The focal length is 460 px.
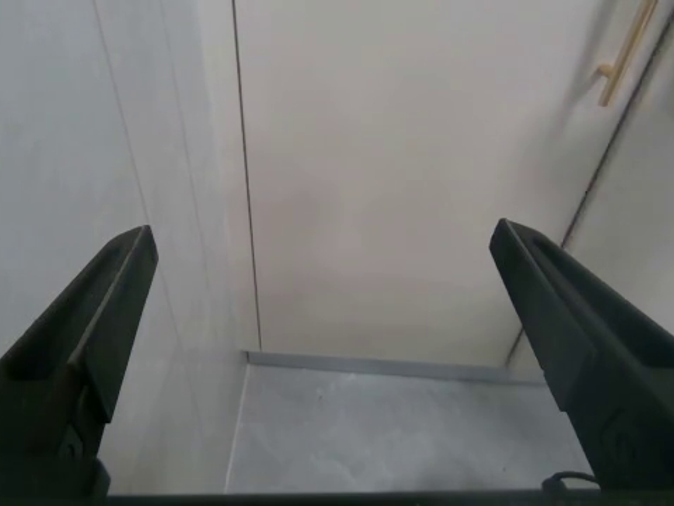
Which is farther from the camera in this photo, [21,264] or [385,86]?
[385,86]

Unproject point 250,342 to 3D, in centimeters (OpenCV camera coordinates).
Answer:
(-14.3, 14.6, 73.8)

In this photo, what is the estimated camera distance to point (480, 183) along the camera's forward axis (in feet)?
1.831

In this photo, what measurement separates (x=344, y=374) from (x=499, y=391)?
0.288 meters

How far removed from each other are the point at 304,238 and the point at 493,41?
307mm

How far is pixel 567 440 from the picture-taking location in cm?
81.4

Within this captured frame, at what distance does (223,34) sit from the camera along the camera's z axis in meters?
0.450

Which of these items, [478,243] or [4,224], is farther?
[478,243]

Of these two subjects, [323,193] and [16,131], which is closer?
[16,131]

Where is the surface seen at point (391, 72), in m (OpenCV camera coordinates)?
(0.054, -0.185, 0.476)

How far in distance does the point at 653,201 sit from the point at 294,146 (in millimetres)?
439

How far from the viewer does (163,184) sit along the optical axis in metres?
0.353

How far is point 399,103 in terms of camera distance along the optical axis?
0.496 m

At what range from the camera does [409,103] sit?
49.6cm

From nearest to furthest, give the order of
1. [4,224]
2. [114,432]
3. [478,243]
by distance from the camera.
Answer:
[4,224], [114,432], [478,243]

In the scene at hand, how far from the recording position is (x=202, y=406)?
512 mm

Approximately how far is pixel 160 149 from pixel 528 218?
0.449 m

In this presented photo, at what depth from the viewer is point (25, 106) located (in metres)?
0.184

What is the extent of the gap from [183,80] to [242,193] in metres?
0.186

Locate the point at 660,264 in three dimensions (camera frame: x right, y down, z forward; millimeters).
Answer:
(430, 16, 649)

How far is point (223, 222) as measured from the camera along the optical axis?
0.575m

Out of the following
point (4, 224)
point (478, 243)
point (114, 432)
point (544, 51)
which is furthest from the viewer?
point (478, 243)

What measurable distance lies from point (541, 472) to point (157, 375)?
67.6 centimetres
